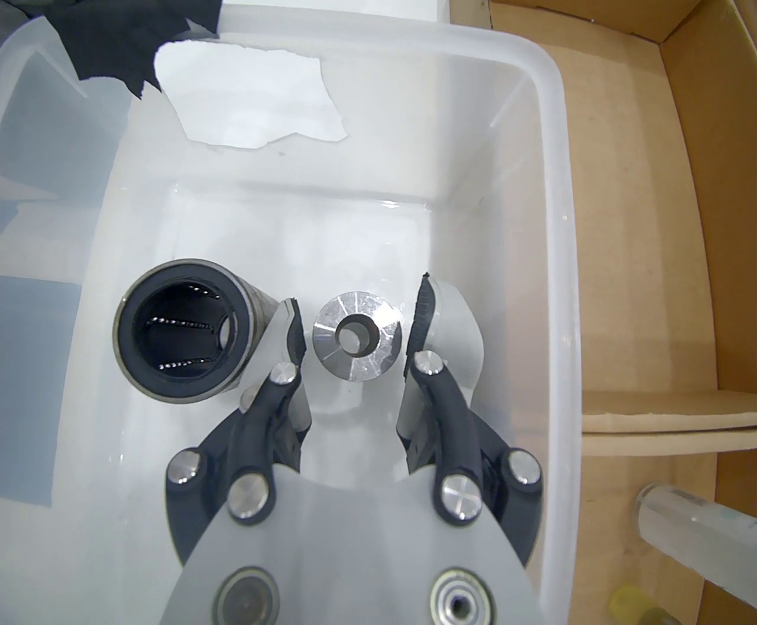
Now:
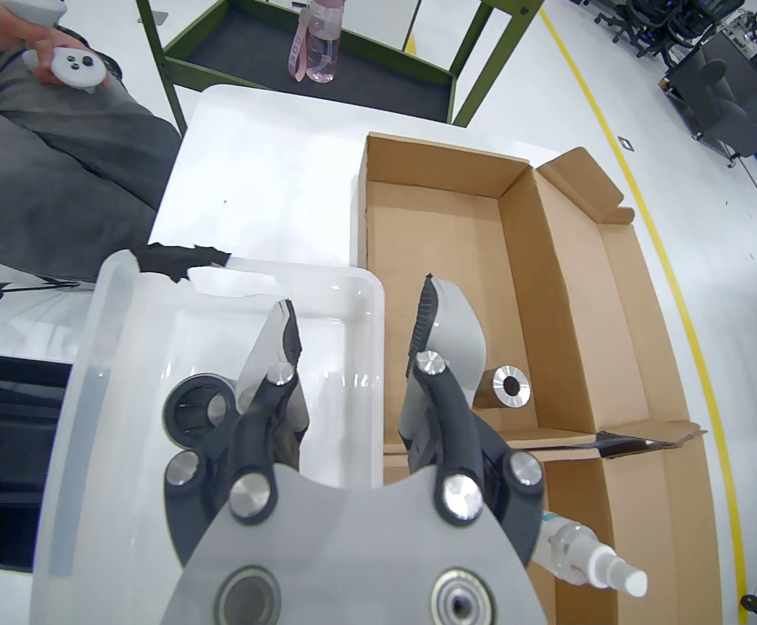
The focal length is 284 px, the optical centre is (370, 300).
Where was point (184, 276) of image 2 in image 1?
[151, 77]
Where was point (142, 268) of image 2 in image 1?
[78, 67]
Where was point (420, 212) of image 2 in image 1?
[547, 46]
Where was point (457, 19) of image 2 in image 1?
out of view
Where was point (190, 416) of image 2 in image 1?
[171, 343]
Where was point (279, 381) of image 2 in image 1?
on the gripper
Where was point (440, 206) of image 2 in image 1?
[578, 41]
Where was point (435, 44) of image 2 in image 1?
out of view
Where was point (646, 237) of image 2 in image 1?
out of view
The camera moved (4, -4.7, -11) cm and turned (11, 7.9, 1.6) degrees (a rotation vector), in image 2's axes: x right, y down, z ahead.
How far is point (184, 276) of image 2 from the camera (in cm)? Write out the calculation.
Match in image 1: (151, 77)
Lens distortion: too large to triangulate
Depth by eye ≈ 21.6 cm
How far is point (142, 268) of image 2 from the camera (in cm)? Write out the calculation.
Match in image 1: (78, 67)
Lens distortion: too large to triangulate
Depth by eye ≈ 20.7 cm
